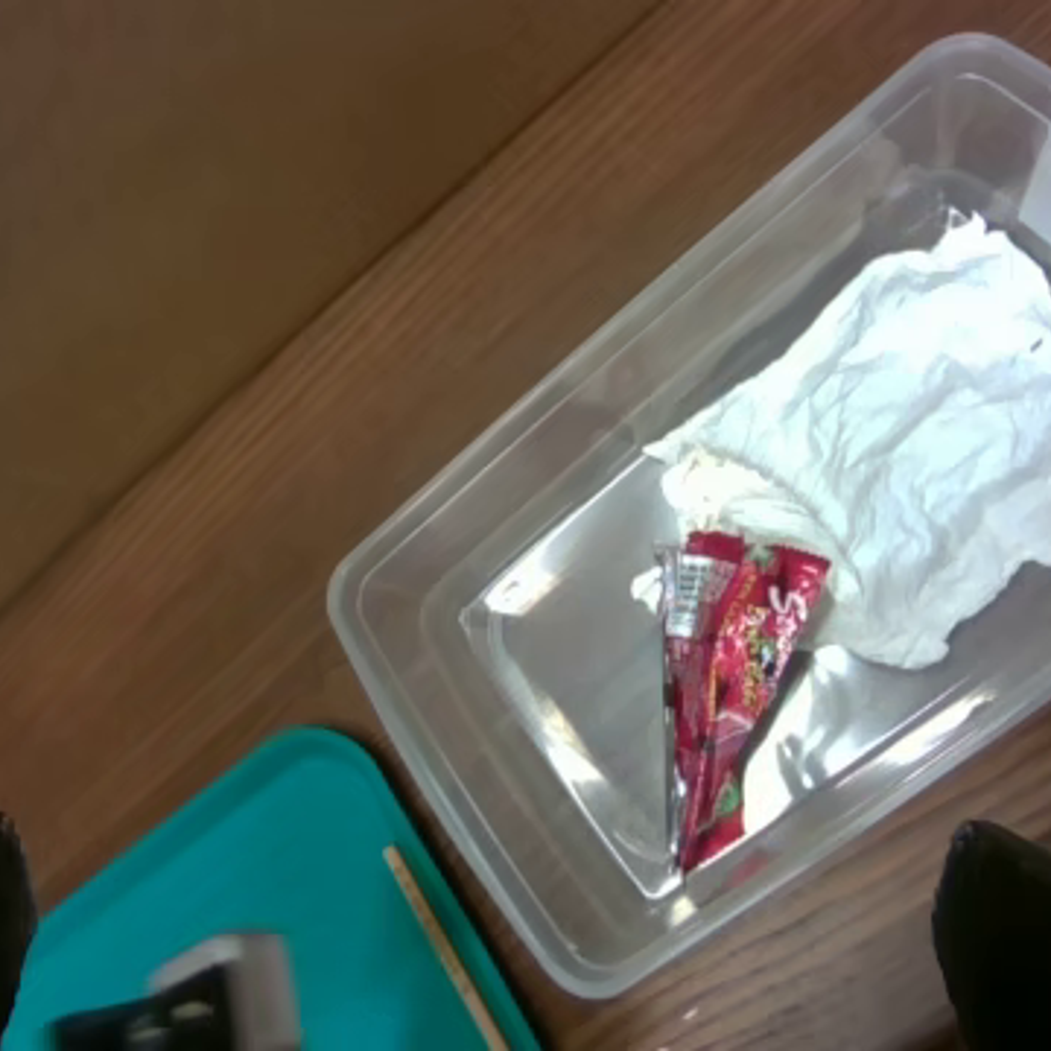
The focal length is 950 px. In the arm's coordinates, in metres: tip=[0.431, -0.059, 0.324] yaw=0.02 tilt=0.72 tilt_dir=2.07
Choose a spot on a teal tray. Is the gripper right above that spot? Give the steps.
Teal tray: at (264, 859)
Going straight down, the gripper lands at: (781, 751)
Gap right in the image ≈ -0.256 m
Gap up in the image ≈ -0.059 m
Image right, in the arm's axes = (cos(yaw), sin(yaw)) = (cos(0.02), sin(0.02)) = (1.000, 0.020)
Image up, in the arm's axes = (-sin(yaw), cos(yaw)) = (-0.020, 1.000)
Move = gap right × image right + gap up × image up = -0.256 × (1.000, 0.020) + (-0.059) × (-0.020, 1.000) = (-0.255, -0.064) m
Goal = tip + move = (0.431, -0.059) + (-0.255, -0.064) = (0.176, -0.123) m
Length of the move = √((-0.255)² + (-0.064)²) = 0.263 m
Lined up (within 0.02 m)? 0.263 ≥ 0.02, so no
